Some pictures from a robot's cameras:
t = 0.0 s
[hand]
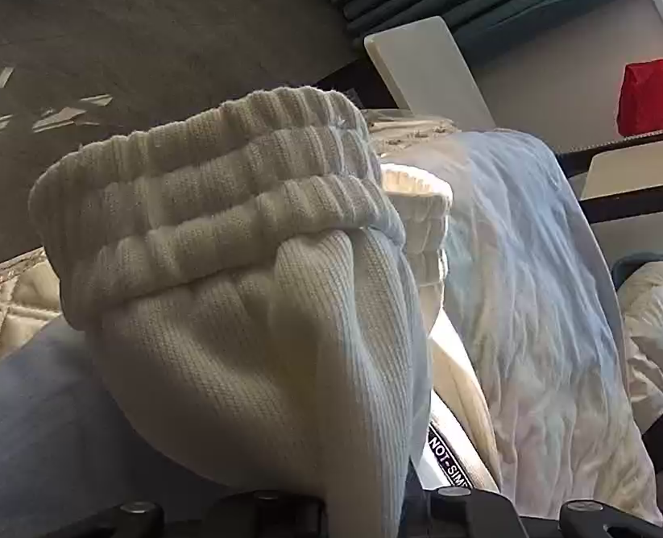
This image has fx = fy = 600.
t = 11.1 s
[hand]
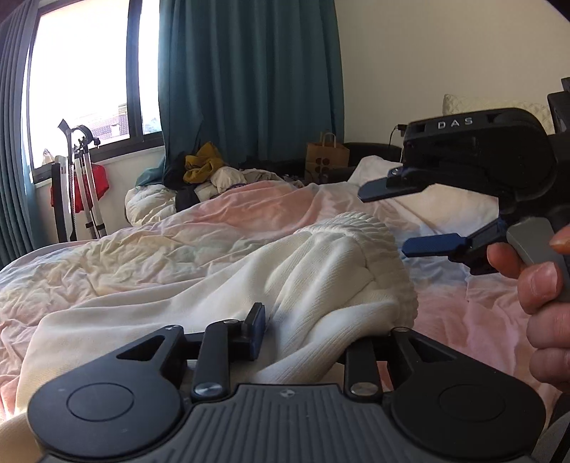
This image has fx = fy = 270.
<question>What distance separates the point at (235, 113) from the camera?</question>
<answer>~61.3 inches</answer>
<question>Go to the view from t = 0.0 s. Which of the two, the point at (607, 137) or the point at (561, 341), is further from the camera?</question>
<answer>the point at (607, 137)</answer>
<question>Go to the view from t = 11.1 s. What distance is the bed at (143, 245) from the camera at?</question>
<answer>~19.4 inches</answer>
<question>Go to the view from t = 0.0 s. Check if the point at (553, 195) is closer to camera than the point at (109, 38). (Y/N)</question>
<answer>Y</answer>
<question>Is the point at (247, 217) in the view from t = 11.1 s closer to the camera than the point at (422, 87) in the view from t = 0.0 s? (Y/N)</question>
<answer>Y</answer>
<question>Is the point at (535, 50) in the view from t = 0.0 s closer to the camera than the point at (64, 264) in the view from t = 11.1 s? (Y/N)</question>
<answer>N</answer>
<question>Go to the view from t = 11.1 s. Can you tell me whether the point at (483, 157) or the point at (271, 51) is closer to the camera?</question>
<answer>the point at (483, 157)</answer>
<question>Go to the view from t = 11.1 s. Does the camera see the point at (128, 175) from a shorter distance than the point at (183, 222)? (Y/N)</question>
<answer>N</answer>
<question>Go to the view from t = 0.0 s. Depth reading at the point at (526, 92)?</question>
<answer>~64.2 inches</answer>
